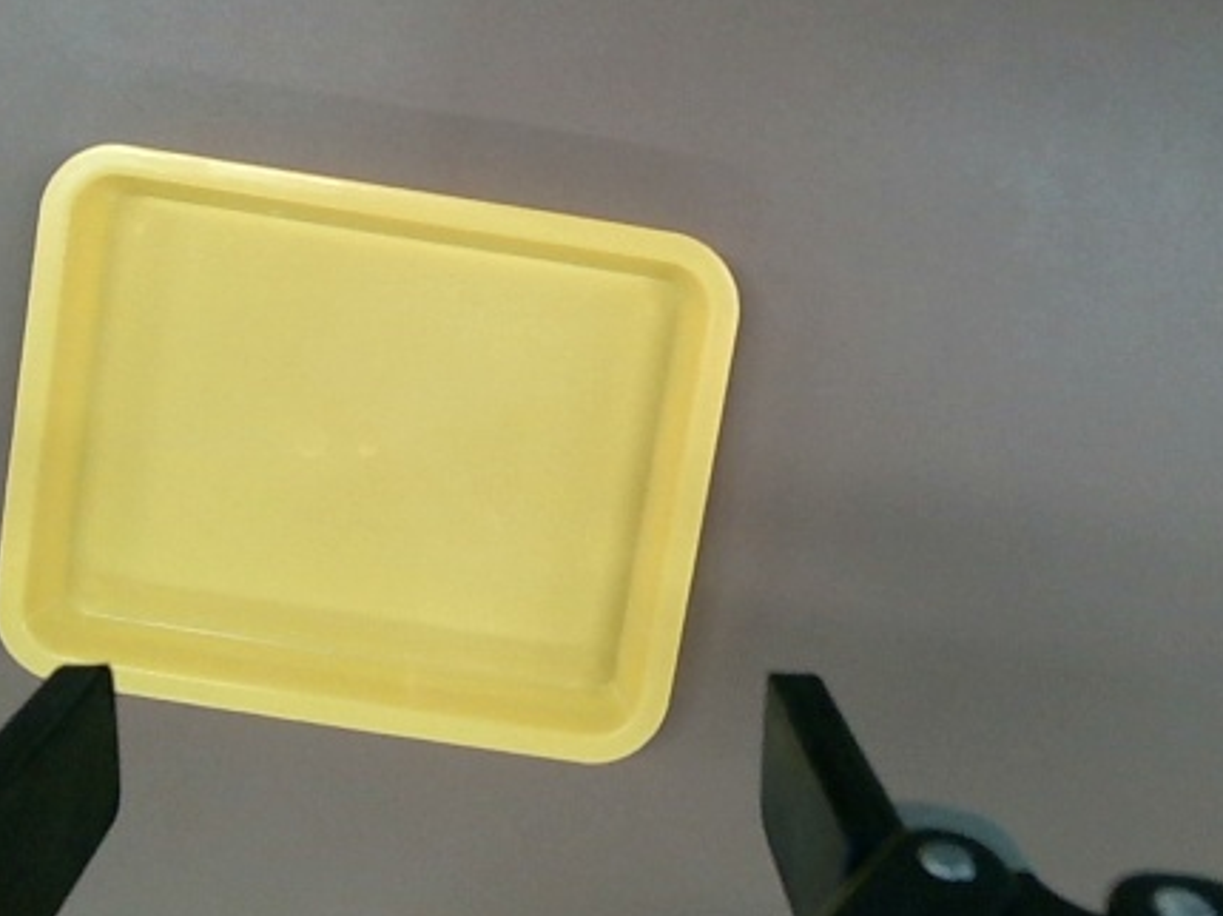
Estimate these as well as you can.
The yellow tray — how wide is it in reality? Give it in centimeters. 33.0 cm
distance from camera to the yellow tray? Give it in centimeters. 55.3 cm
